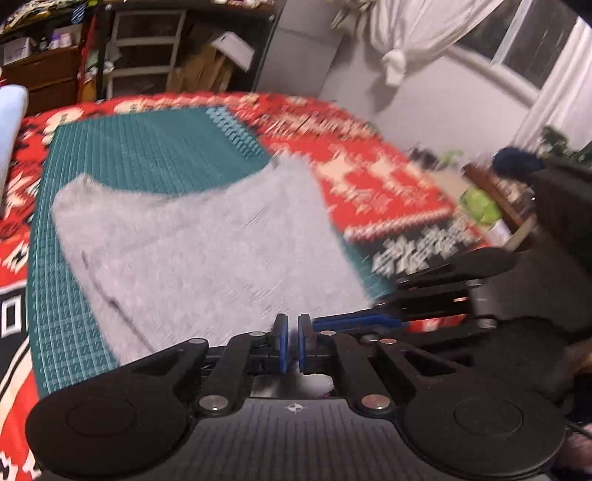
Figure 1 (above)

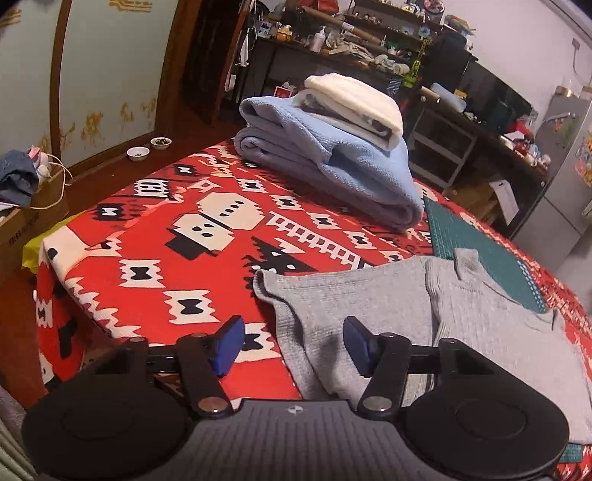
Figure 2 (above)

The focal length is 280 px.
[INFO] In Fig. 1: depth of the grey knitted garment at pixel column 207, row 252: 0.197 m
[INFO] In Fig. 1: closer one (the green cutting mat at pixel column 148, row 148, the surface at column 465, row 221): The green cutting mat at pixel column 148, row 148
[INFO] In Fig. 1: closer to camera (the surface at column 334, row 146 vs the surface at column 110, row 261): The surface at column 110, row 261
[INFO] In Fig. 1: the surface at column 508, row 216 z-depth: 0.733 m
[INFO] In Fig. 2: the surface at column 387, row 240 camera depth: 0.319 m
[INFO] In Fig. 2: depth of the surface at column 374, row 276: 0.247 m
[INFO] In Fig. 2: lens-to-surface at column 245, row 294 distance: 0.192 m
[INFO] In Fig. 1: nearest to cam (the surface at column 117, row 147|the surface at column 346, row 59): The surface at column 117, row 147
